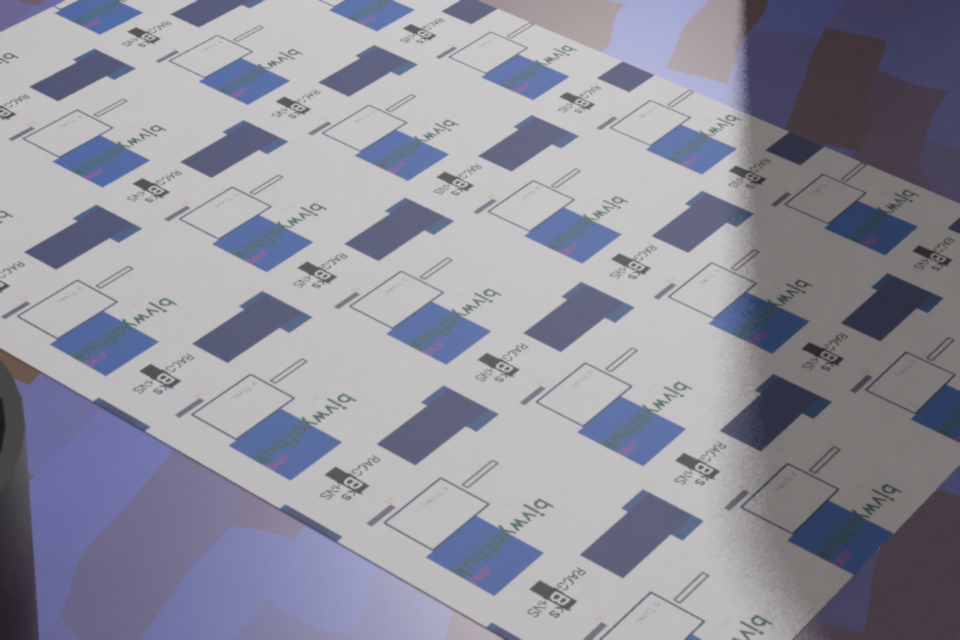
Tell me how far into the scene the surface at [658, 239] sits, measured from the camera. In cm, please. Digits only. 59.2
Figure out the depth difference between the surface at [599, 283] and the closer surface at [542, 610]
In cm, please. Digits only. 9.5
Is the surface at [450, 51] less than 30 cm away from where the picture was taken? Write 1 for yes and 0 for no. 0
